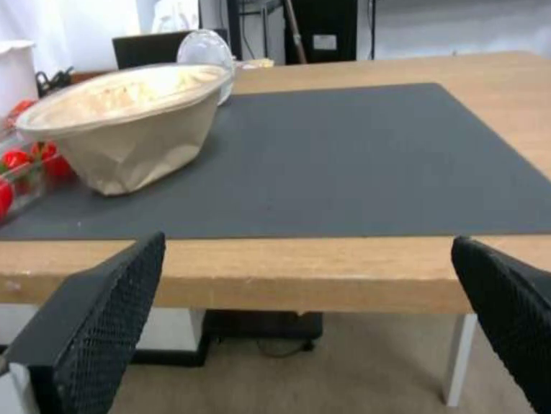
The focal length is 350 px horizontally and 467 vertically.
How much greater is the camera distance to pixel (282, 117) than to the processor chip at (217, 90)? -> I can't answer that: there isn't a processor chip in the photo.
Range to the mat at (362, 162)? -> It's roughly 13.1 inches from the lens.
